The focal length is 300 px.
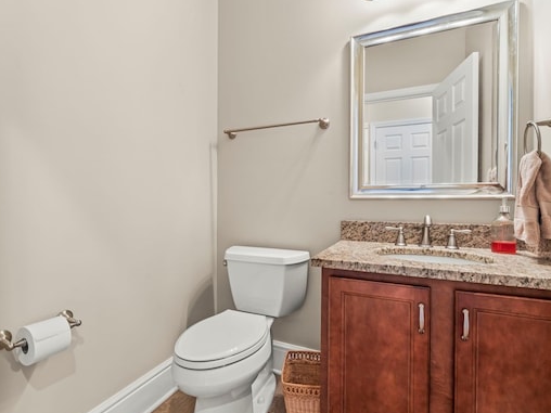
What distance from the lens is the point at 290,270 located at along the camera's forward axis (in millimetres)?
1550

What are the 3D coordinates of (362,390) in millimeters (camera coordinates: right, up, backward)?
(303, -643, -1039)

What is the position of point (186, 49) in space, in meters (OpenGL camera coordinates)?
(-0.51, 0.89, -1.70)

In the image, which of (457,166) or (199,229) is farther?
(199,229)

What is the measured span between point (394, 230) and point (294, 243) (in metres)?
0.55

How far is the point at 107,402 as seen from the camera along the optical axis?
127cm

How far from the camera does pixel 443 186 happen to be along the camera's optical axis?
4.77 ft

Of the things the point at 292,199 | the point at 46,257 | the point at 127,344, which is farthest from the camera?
the point at 292,199

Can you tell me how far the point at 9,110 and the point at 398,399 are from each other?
159 centimetres

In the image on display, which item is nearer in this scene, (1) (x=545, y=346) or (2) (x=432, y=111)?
(1) (x=545, y=346)

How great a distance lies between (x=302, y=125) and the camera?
173 centimetres

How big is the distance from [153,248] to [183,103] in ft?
2.69

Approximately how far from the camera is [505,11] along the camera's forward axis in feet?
4.40

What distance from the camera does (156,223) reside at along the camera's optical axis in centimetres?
152

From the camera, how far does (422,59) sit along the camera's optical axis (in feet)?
4.94

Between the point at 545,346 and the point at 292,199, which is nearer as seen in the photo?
the point at 545,346

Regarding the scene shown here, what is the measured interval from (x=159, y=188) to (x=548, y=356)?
1608 millimetres

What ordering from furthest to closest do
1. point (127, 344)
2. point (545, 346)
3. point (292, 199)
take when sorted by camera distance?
point (292, 199) > point (127, 344) > point (545, 346)

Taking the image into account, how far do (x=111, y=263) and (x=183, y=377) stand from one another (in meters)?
0.57

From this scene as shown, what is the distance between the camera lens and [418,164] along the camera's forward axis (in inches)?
59.4

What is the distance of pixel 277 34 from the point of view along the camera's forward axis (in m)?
1.80

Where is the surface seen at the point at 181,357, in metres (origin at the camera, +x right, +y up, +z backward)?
(-0.35, -0.57, -1.12)

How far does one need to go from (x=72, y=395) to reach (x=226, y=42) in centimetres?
201
